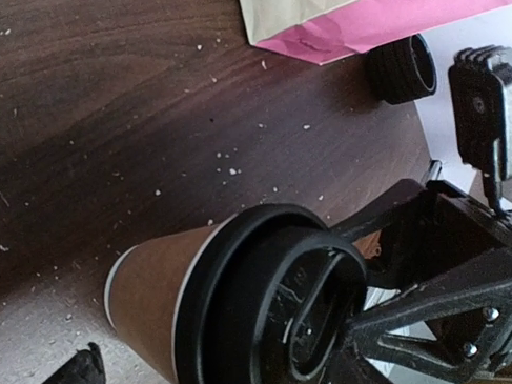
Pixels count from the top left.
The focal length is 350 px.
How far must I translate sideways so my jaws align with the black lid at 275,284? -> 0.017 metres to the right
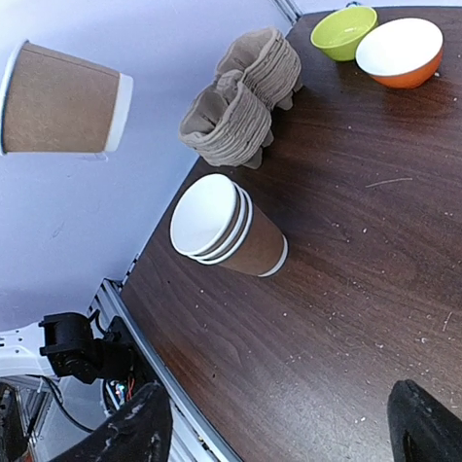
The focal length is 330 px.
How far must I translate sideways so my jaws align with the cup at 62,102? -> 0.138 metres to the left
